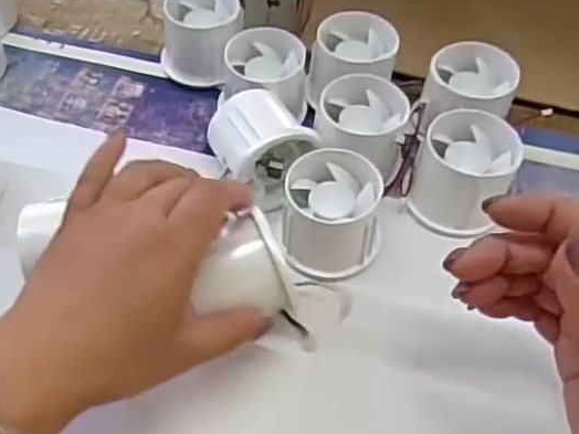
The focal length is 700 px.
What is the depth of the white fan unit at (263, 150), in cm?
41.1
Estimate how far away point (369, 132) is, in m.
0.40
